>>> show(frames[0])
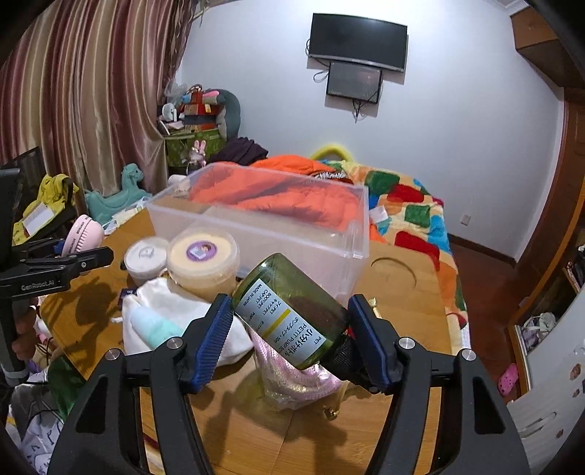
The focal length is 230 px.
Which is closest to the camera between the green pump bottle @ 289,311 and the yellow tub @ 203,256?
green pump bottle
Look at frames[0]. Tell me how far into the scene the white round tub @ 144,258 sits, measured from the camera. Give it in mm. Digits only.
224
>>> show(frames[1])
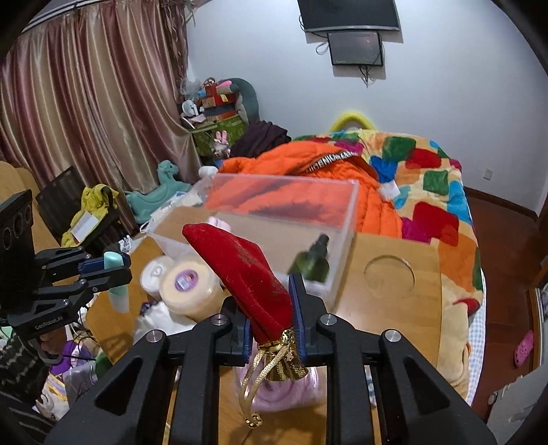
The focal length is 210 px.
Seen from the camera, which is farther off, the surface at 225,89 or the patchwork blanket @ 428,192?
surface at 225,89
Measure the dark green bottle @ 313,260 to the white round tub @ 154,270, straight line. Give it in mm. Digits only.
222
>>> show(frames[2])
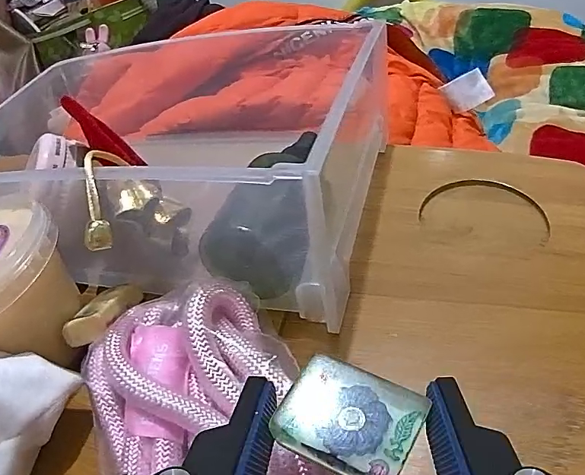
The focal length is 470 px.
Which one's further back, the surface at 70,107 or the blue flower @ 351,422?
surface at 70,107
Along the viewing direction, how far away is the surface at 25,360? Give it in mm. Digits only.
155
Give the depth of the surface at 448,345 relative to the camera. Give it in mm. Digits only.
176
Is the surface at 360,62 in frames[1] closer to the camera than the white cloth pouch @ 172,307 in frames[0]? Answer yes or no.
no
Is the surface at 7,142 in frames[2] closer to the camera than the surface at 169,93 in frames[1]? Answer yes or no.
yes
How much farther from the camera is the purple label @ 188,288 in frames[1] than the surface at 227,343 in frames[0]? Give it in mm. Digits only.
41
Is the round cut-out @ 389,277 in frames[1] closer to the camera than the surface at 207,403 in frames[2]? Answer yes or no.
no
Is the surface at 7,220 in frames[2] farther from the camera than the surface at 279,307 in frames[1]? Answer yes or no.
yes
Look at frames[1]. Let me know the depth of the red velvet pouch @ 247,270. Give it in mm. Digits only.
92
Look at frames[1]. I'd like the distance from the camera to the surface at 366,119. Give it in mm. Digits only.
1406
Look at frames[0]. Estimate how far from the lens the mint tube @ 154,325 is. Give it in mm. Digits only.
132
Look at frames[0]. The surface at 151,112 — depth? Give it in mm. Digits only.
1446
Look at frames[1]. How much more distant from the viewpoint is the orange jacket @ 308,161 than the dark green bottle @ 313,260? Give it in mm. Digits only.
209
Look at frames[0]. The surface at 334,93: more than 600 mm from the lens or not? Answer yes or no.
yes
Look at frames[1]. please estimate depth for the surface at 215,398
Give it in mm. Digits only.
47
